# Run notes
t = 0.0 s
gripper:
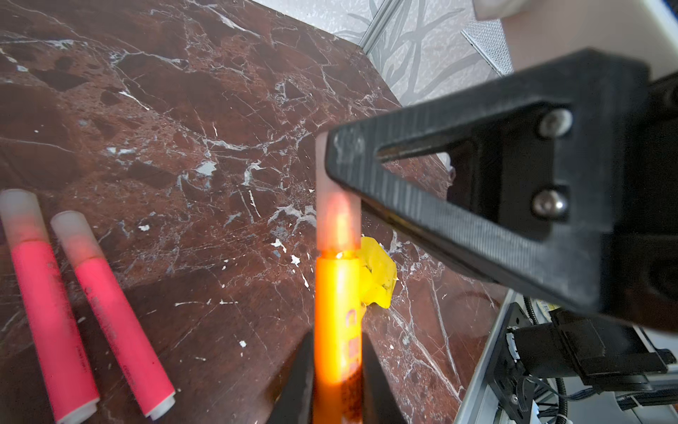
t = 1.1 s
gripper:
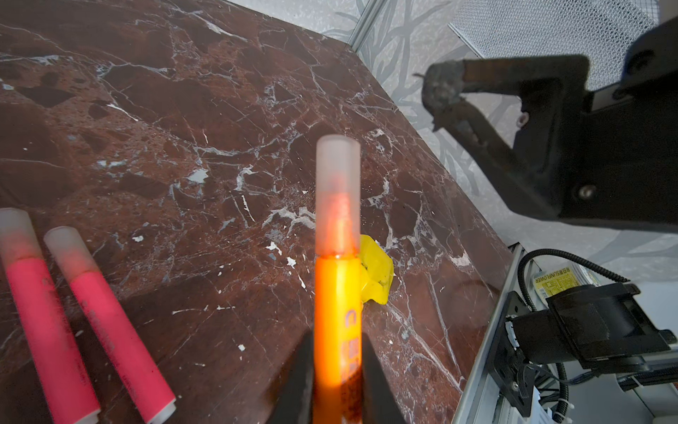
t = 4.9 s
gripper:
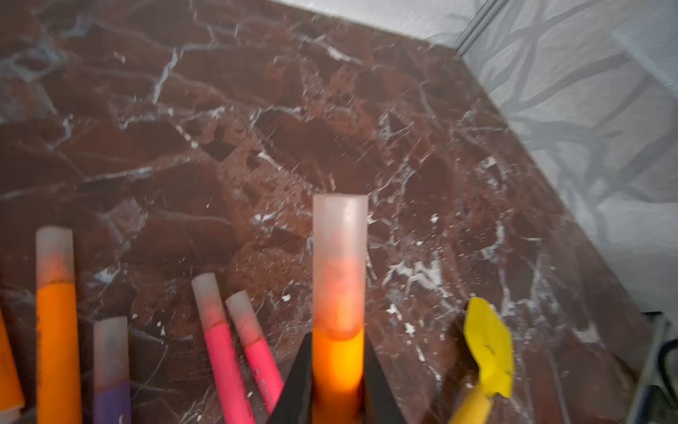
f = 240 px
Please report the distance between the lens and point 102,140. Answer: 19.5 cm
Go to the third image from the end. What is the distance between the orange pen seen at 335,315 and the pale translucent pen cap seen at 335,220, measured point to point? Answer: 2.6 cm
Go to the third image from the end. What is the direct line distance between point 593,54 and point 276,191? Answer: 25.3 cm
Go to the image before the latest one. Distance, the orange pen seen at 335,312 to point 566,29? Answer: 70.3 cm
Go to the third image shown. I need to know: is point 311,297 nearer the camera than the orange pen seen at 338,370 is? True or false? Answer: false
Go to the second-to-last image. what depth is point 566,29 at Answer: 46.8 cm
